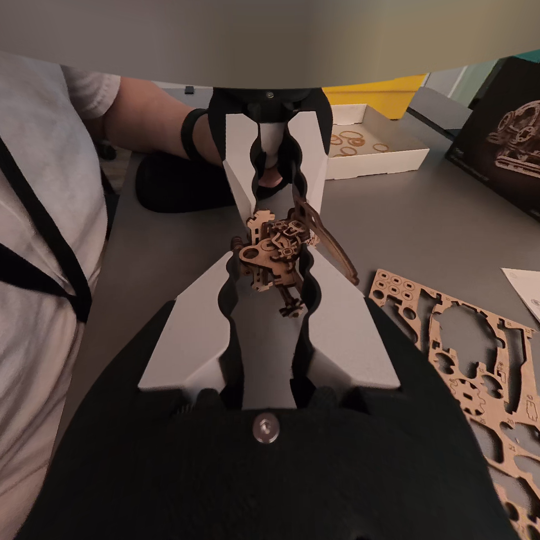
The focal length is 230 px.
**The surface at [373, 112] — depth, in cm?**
Looks like 42.7 cm.

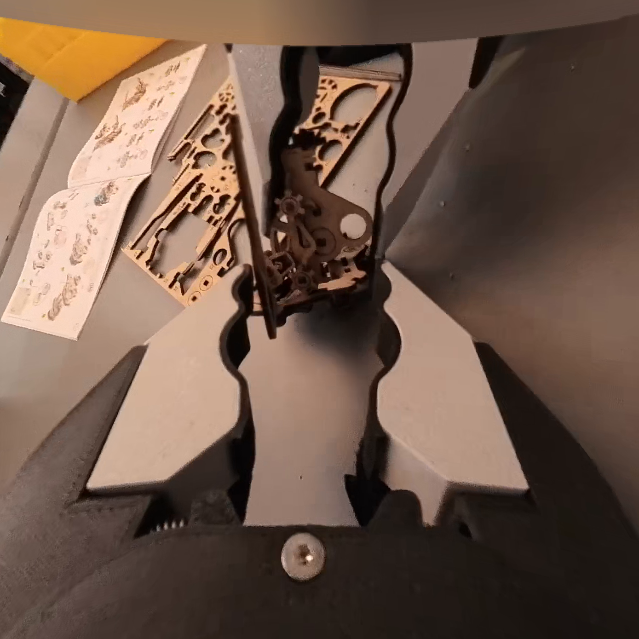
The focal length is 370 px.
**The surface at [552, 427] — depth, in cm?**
Looks like 7.4 cm.

